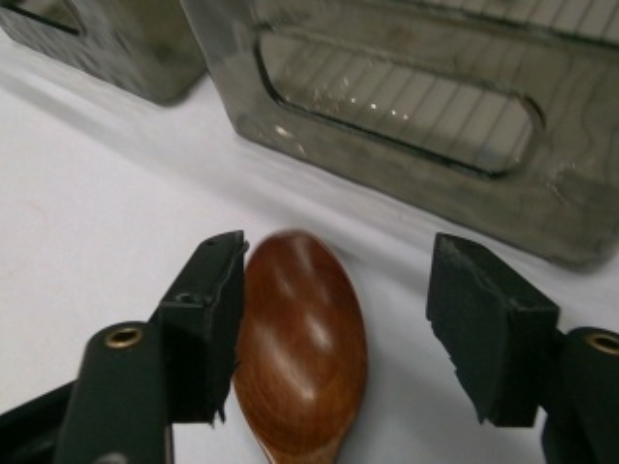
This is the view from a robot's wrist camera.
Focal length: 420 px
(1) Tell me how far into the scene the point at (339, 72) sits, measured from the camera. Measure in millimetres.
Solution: Approx. 194 millimetres.
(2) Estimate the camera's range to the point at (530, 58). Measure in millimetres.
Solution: Approx. 86 millimetres.
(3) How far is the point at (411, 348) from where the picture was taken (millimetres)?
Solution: Approx. 129 millimetres.
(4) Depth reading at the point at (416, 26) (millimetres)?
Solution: Approx. 93 millimetres.
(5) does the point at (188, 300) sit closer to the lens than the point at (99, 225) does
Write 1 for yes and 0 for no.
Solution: 1
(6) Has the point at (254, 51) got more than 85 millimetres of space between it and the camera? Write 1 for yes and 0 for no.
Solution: 1
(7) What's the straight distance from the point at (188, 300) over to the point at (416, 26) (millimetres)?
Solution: Approx. 76 millimetres.
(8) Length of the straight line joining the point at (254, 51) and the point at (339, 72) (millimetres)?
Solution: Approx. 72 millimetres.
